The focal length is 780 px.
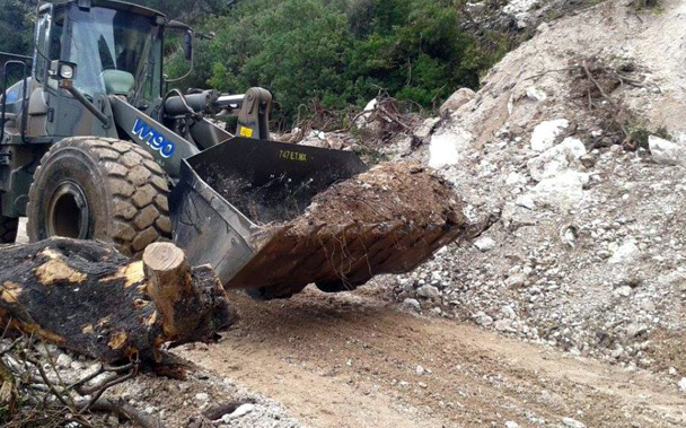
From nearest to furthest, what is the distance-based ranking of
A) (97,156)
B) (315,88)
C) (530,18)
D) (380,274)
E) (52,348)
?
(52,348), (97,156), (380,274), (530,18), (315,88)

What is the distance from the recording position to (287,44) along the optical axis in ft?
56.3

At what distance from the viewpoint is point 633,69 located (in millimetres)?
9507

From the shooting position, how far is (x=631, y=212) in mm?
7313

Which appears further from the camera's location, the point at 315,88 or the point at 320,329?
the point at 315,88

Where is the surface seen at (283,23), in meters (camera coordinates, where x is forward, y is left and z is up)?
(19.20, 1.47, 4.72)

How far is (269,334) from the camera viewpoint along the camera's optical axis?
5.77m

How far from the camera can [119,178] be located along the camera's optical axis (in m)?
5.49

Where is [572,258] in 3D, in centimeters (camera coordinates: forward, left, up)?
(704, -208, -40)

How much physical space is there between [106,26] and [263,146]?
2159mm

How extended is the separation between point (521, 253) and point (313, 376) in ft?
10.4

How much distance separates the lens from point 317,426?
3966 millimetres

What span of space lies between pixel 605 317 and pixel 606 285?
0.45 m

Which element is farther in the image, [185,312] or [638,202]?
[638,202]

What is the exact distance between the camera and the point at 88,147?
5.68 metres

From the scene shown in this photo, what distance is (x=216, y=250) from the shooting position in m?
5.27

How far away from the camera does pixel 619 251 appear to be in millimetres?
6896

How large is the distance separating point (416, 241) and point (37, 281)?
9.93ft

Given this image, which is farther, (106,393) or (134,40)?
(134,40)

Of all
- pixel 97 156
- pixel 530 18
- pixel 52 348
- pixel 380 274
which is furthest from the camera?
pixel 530 18

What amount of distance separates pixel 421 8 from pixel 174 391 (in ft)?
45.4

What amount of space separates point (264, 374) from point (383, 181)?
1.95 meters

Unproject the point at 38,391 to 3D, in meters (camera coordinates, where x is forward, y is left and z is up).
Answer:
(3.58, 1.40, -0.82)
